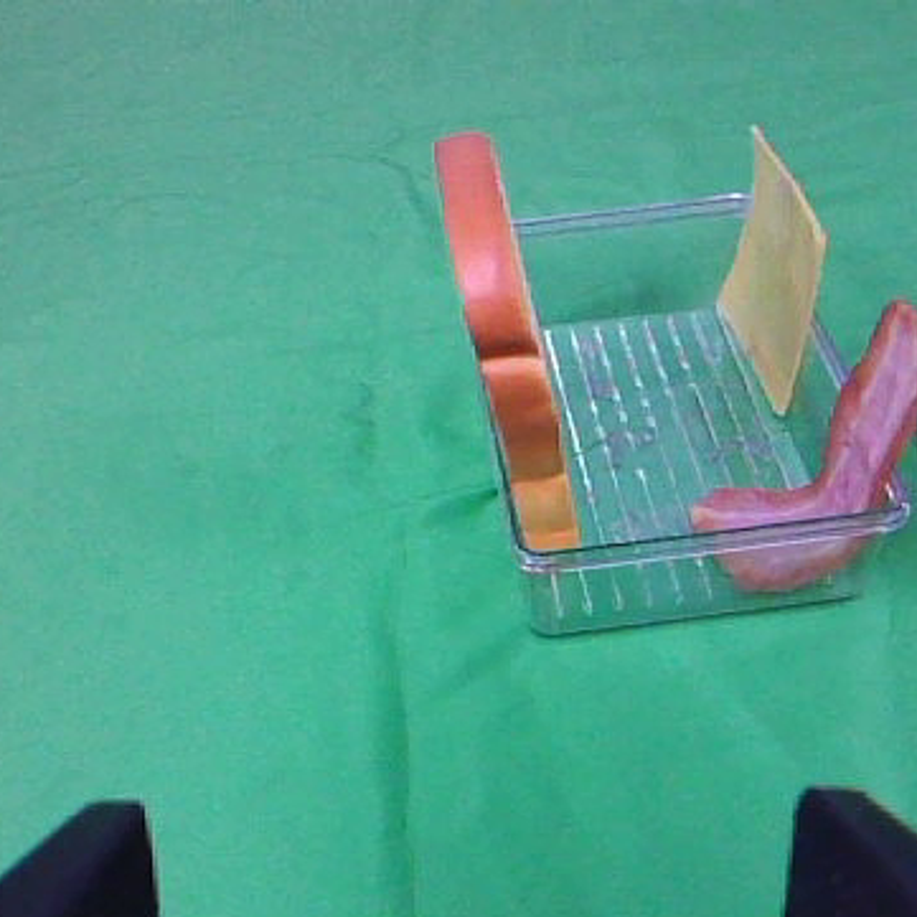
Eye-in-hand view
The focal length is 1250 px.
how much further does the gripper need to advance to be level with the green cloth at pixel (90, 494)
379 mm
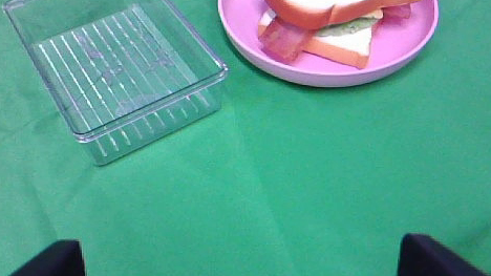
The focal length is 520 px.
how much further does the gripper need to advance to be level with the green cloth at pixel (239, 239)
231 mm
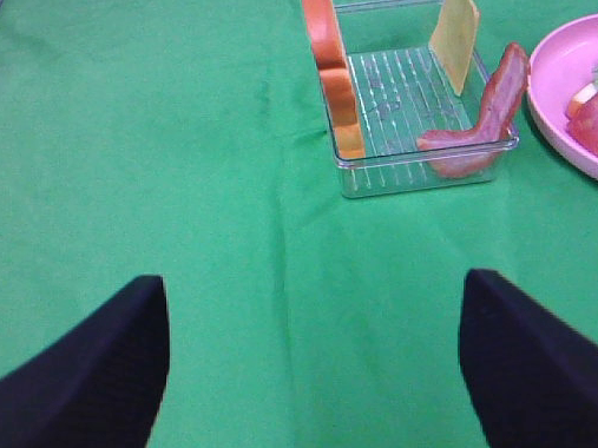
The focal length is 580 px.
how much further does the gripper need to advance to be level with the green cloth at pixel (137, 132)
378 mm
